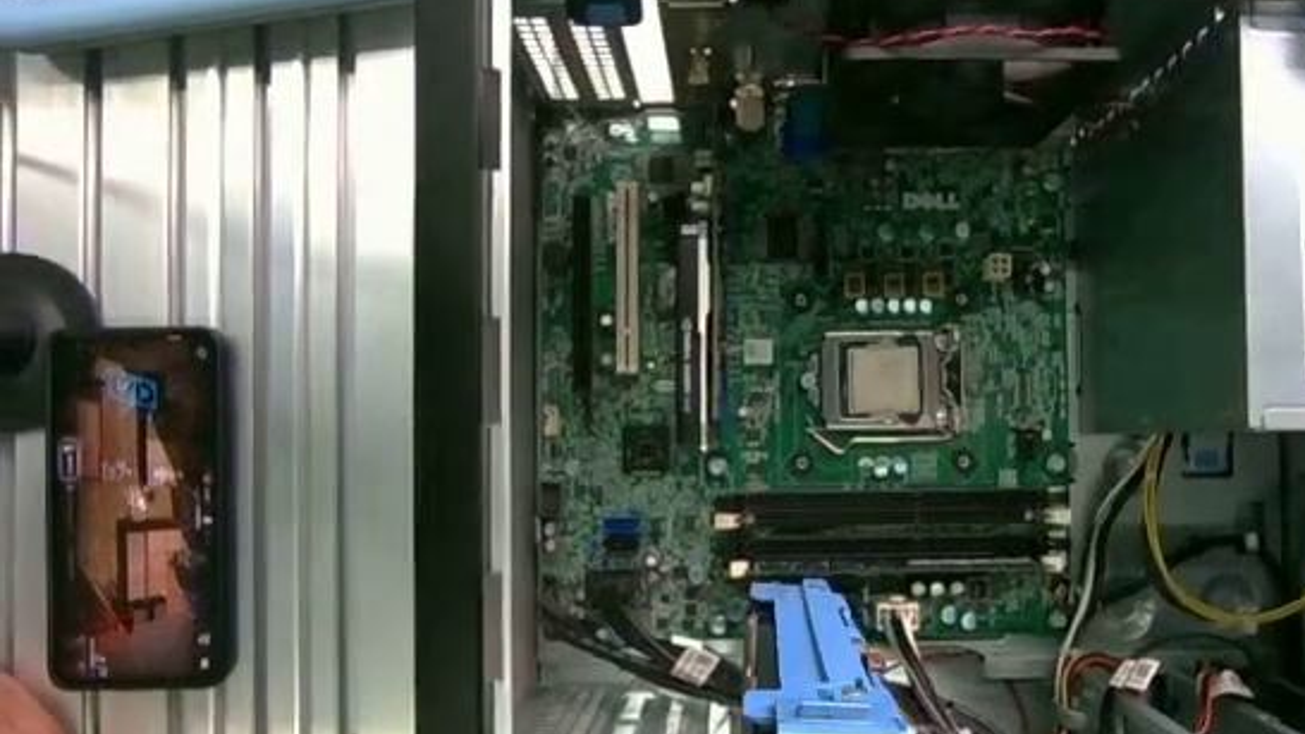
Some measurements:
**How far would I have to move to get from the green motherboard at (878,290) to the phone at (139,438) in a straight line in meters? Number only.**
0.346

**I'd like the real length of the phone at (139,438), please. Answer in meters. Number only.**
0.163

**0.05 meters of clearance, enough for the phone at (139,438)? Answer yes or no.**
No

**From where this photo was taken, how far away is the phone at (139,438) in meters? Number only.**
0.429

